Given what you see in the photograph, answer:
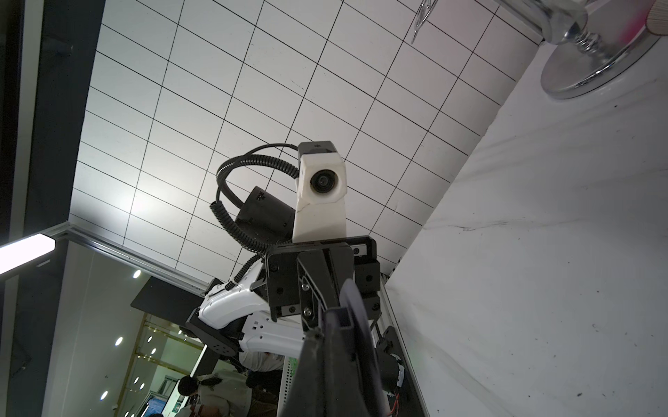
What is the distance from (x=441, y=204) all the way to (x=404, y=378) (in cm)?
38.2

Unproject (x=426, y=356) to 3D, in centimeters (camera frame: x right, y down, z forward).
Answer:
(19.7, 26.6, 45.0)

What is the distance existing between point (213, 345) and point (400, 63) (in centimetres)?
69.7

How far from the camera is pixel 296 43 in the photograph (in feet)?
1.86

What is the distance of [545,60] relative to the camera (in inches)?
18.67

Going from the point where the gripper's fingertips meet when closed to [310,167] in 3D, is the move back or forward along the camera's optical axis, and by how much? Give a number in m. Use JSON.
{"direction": "forward", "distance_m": 0.067}

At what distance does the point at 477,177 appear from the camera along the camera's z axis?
1.713 feet

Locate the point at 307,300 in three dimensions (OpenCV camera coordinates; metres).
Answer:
(-0.014, 0.070, 0.189)

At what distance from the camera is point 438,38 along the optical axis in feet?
1.86

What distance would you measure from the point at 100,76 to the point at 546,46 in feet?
3.38

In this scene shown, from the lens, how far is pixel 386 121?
62.1cm

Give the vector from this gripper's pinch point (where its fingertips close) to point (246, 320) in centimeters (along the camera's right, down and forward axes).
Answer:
(-13.2, 12.5, 29.8)

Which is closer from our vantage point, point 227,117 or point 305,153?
point 305,153

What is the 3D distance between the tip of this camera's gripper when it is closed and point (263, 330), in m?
0.36

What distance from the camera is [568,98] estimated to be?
39.0cm

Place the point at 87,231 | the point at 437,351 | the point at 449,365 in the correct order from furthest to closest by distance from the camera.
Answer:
the point at 87,231, the point at 437,351, the point at 449,365

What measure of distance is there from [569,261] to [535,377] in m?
0.14

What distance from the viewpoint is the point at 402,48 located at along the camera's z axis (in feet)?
1.88

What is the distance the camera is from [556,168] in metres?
0.36

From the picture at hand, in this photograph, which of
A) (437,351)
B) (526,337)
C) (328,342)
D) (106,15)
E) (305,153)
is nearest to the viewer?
(328,342)

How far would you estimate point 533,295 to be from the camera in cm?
31.9

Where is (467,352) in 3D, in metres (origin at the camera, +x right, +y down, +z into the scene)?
(0.230, 0.216, 0.374)

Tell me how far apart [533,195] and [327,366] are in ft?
1.51

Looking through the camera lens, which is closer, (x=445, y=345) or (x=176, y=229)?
(x=445, y=345)

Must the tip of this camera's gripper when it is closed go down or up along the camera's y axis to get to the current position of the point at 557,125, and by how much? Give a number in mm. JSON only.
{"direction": "up", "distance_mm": 179}

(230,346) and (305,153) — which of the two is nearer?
(305,153)

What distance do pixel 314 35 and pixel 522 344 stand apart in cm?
67.5
